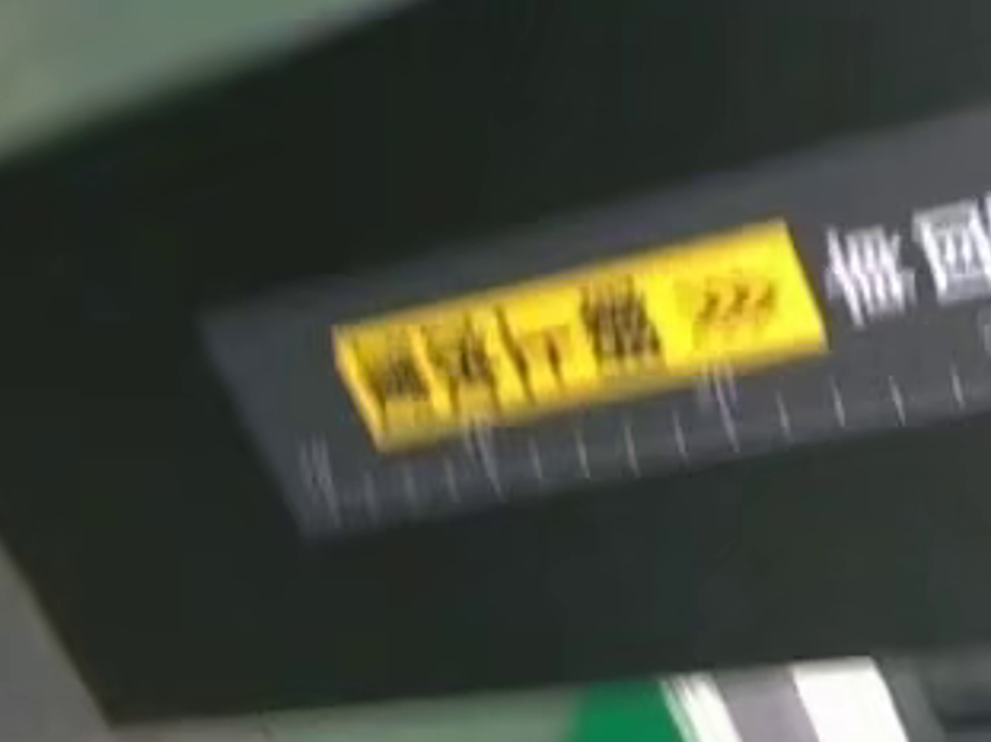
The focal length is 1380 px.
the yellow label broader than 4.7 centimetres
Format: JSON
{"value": false}
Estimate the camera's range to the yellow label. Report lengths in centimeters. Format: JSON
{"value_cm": 21.1}
